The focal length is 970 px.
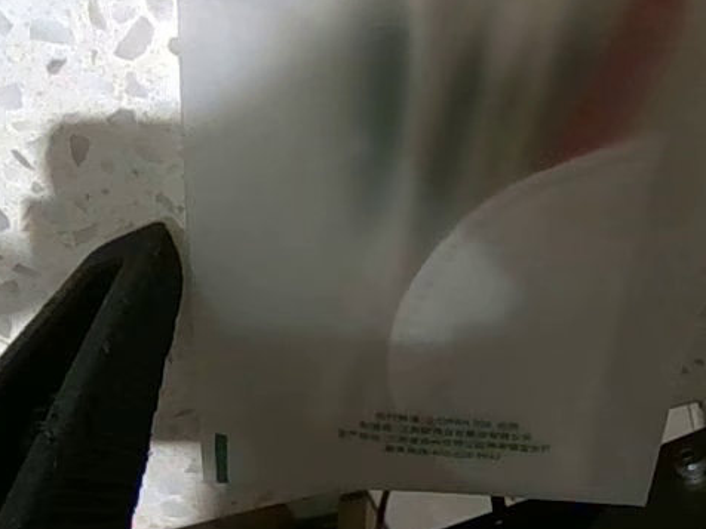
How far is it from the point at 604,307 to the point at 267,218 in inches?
1.80

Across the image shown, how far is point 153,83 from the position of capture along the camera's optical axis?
12.1 centimetres

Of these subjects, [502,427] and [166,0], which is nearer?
[166,0]

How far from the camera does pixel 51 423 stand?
9.6 centimetres

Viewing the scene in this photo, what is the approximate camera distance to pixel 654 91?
111 millimetres

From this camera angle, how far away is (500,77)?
11.1 centimetres

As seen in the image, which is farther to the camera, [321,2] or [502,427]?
[502,427]

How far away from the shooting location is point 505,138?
11.4 cm

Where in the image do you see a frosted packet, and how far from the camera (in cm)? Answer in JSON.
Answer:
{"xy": [484, 183], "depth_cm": 11.7}

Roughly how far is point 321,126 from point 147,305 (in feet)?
0.10

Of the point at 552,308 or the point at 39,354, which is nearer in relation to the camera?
the point at 39,354

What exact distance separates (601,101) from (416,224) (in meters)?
0.03

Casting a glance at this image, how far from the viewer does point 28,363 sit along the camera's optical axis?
10.4cm

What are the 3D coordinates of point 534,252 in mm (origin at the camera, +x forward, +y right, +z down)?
(122, 23, -2)

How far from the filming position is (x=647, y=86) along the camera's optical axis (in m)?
0.11

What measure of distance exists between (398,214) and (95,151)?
40 millimetres

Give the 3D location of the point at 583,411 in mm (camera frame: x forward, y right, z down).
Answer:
(136, 33, 21)

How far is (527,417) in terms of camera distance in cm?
13.5
